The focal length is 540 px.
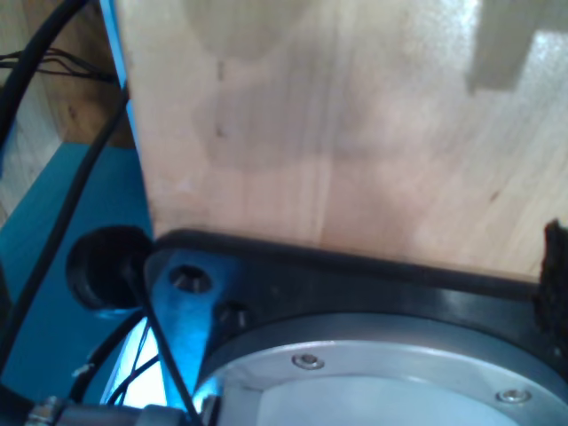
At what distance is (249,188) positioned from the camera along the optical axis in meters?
0.12

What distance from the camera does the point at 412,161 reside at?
11.1 cm

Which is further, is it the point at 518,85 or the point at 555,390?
the point at 555,390

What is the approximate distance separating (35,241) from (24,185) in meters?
0.26

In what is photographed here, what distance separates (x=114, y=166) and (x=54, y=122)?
147 mm

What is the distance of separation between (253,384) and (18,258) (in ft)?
3.24

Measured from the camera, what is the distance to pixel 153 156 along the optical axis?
0.12 m

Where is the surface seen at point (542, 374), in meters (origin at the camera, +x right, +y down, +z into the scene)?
(0.065, 0.039, 0.136)

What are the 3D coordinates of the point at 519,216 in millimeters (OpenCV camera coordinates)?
(51, 0, 117)

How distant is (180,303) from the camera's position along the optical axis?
149 mm

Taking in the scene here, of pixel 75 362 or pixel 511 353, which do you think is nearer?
pixel 511 353

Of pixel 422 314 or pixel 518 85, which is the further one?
pixel 422 314

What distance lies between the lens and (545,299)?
0.422 feet

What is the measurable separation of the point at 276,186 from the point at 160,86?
0.108ft

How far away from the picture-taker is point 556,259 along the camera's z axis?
0.12m

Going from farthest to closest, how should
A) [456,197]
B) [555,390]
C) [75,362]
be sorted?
[75,362], [555,390], [456,197]

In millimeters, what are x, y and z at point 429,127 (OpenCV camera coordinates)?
(29, -17, 105)

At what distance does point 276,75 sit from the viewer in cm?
10.1

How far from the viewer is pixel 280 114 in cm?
10.7

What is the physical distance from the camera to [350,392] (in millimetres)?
137

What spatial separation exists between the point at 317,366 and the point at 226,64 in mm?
82

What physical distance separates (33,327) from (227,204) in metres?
0.91

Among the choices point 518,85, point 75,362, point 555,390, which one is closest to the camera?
point 518,85
